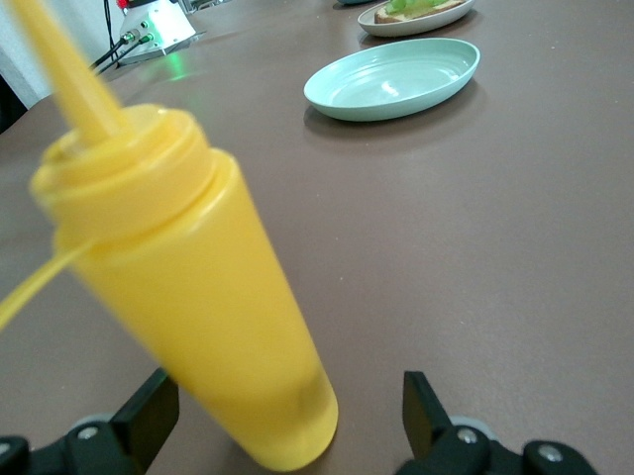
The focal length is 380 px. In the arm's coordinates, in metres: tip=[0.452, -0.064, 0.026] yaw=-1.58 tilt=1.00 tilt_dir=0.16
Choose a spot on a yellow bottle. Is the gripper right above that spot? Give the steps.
Yellow bottle: at (198, 297)
Spot straight below the gripper: (294, 378)
Error right in the picture ≈ 0.004 m
Error up in the picture ≈ -0.025 m, ignoring height (the point only appears above the landing spot because of the viewpoint)
Picture right, in the arm's axes = (cos(yaw), sin(yaw)) = (cos(-1.58), sin(-1.58)) = (-0.009, -1.000)
Picture up, in the arm's axes = (-sin(yaw), cos(yaw)) = (1.000, -0.009)
Move = error right · picture right + error up · picture up = 0.004 · (-0.009, -1.000) + (-0.025) · (1.000, -0.009) = (-0.025, -0.004) m
Target = tip + move = (0.452, -0.064) + (-0.025, -0.004) = (0.427, -0.068) m
Length of the move = √((-0.025)² + (-0.004)²) = 0.025 m
Lined up (within 0.02 m)? 0.025 ≥ 0.02, so no
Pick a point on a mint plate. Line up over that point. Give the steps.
Mint plate: at (396, 79)
Spot straight below the gripper: (294, 378)
Error right in the picture ≈ 0.105 m
Error up in the picture ≈ 0.392 m
Picture right, in the arm's axes = (cos(yaw), sin(yaw)) = (cos(-1.58), sin(-1.58)) = (-0.009, -1.000)
Picture up, in the arm's axes = (-sin(yaw), cos(yaw)) = (1.000, -0.009)
Move = error right · picture right + error up · picture up = 0.105 · (-0.009, -1.000) + 0.392 · (1.000, -0.009) = (0.391, -0.109) m
Target = tip + move = (0.452, -0.064) + (0.391, -0.109) = (0.843, -0.173) m
Length of the move = √(0.391² + (-0.109)²) = 0.406 m
Lined up before the move (within 0.02 m)? 0.406 ≥ 0.02, so no
